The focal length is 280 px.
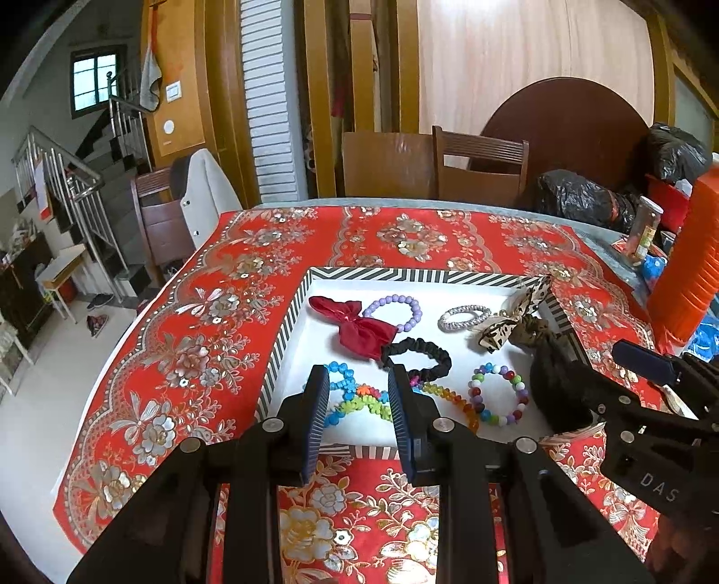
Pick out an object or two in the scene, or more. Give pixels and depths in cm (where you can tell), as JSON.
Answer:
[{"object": "silver bracelet", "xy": [463, 317]}, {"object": "red bow", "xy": [355, 326], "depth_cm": 28.9}, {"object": "black scrunchie", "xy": [420, 357], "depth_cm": 28.6}, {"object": "purple bead bracelet", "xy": [396, 310]}, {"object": "olive scrunchie", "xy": [508, 324], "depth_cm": 28.6}]

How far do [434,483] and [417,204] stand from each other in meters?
0.643

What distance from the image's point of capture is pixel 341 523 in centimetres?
16.3

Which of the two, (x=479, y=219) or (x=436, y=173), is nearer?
(x=479, y=219)

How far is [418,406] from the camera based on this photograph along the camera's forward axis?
0.286 feet

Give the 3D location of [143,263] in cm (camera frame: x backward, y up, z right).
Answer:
(-175.5, 32.4, -179.3)

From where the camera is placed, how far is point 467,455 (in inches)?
2.40

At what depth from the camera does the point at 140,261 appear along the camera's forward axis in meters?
1.770

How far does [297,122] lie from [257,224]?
75.4cm

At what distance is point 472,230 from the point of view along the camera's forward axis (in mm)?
518

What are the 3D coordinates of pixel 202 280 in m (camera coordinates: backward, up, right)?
(-0.416, 0.036, -0.269)

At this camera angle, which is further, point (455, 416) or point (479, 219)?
point (479, 219)

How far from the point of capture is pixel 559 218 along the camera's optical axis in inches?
23.89

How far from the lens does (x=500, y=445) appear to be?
6.5 centimetres

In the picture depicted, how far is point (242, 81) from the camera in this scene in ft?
2.578

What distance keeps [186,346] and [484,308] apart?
0.380 m

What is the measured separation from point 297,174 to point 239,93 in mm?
473

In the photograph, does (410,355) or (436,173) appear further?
(436,173)
